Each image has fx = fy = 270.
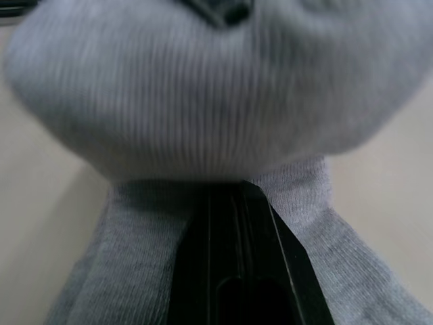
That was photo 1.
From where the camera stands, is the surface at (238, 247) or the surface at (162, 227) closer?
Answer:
the surface at (238, 247)
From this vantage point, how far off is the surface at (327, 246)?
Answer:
8.9 cm
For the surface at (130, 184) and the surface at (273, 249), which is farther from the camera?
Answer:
the surface at (130, 184)
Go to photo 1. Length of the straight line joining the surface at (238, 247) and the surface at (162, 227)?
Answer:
3.5 cm
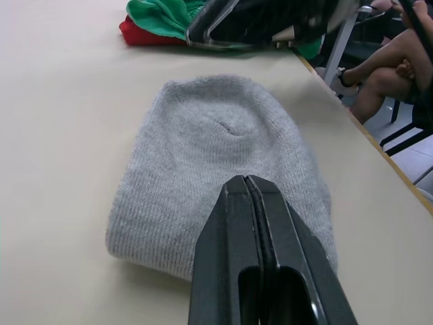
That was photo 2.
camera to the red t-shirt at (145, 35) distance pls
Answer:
29.7 cm
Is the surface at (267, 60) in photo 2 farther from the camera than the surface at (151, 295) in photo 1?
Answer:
yep
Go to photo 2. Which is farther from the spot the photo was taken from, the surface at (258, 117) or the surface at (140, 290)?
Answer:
the surface at (258, 117)
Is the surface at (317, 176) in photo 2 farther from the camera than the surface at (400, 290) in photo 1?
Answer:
yep
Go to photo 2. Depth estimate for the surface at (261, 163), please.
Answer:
12.1 cm
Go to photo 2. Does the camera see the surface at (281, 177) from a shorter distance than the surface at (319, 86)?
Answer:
yep
